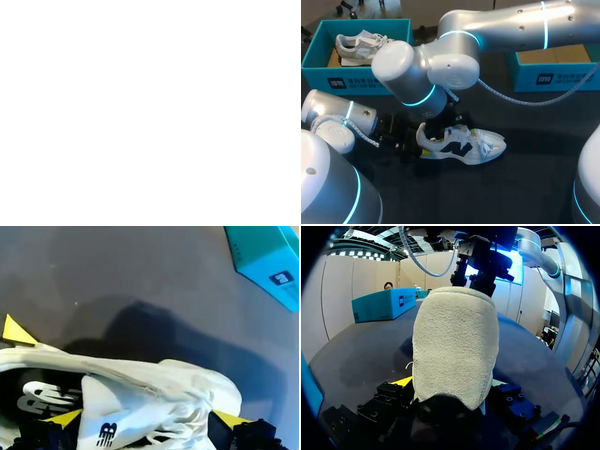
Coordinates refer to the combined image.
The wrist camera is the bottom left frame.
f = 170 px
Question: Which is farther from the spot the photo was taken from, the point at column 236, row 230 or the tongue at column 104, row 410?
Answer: The point at column 236, row 230

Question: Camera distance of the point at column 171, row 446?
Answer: ~10.5 centimeters

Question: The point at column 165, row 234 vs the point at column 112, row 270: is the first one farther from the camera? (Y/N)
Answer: Y

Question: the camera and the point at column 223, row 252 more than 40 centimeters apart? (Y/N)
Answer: N

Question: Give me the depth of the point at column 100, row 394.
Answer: ~7.9 centimeters

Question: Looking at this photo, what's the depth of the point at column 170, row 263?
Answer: ~23.9 centimeters

